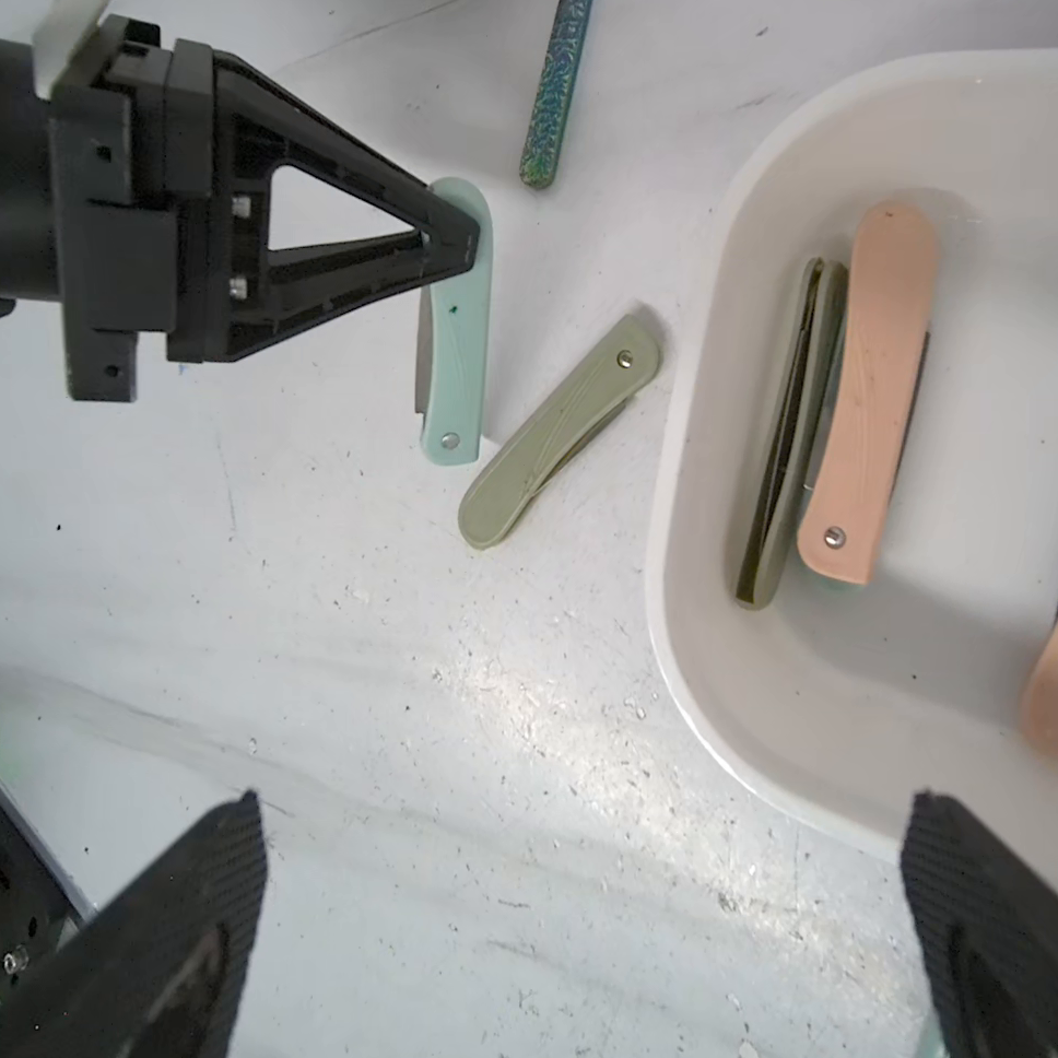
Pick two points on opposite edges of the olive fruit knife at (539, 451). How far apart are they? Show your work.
True span ≈ 10.3 cm
Edges: (462, 535), (656, 326)
Apparent span = √((656 - 462)² + (535 - 326)²) = 285 px
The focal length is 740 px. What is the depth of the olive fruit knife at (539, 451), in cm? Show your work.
Distance = focal length × true span / apparent span = 740 × 10.3 / 285 = 26.7 cm
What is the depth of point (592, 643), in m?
0.263
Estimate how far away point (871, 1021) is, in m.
0.218
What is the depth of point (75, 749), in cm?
39.3
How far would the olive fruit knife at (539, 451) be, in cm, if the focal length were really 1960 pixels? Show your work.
Distance = focal length × true span / apparent span = 1960 × 10.3 / 285 = 70.8 cm
